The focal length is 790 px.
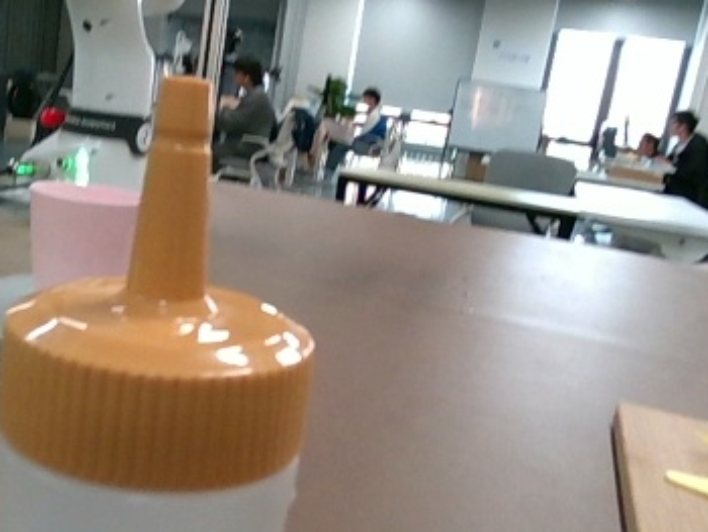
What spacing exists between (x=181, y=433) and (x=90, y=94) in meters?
1.013

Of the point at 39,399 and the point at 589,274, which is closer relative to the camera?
the point at 39,399

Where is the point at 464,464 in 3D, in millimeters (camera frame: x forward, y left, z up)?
(486, -66, -121)

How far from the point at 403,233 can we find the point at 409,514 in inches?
39.49

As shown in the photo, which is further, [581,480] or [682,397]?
[682,397]

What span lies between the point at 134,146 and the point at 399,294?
0.433 m

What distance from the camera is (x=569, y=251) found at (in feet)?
4.922

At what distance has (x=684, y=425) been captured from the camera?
1.882ft

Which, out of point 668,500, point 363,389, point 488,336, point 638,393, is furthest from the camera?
point 488,336

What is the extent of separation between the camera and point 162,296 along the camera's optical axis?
0.125 m

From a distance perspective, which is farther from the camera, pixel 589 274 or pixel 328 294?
pixel 589 274

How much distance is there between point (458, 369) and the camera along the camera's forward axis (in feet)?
2.204

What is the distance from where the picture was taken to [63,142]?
1.041m

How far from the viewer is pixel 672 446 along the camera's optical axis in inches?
20.87

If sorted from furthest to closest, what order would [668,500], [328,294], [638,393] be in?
[328,294] → [638,393] → [668,500]

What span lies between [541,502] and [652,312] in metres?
0.667

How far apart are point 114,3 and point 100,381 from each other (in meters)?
0.983

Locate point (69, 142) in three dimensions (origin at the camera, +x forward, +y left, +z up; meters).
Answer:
(1.041, 0.391, 0.170)

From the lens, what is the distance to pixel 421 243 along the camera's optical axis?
1325 mm

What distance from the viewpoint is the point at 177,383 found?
0.107 m

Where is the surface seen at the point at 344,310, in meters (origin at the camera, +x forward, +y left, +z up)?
(0.798, 0.011, -0.045)

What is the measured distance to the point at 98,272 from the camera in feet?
1.604

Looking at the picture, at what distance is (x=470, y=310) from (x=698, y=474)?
418 millimetres
